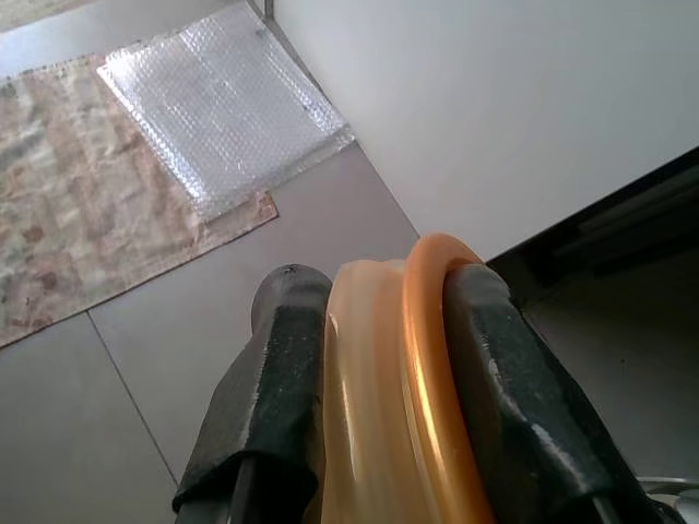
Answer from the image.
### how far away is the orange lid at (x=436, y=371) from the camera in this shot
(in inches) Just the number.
2.7

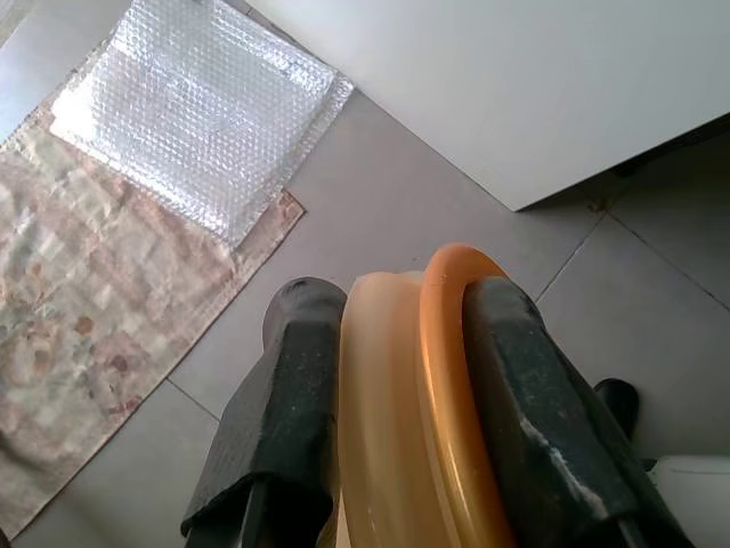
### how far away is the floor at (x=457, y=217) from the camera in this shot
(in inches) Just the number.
25.7

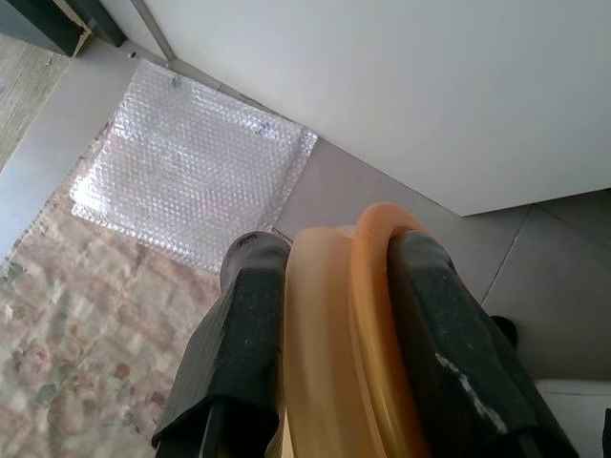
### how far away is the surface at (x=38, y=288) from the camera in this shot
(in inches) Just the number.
24.6

